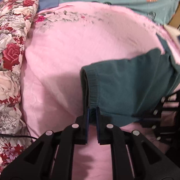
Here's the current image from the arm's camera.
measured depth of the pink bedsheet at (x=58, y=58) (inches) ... 7.1
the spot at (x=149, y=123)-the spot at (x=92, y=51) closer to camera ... spot at (x=149, y=123)
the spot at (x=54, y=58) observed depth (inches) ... 7.0
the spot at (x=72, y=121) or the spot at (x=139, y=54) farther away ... spot at (x=139, y=54)
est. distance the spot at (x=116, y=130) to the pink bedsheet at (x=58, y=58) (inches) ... 7.2
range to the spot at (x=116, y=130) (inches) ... 2.9
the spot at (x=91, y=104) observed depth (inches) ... 5.3
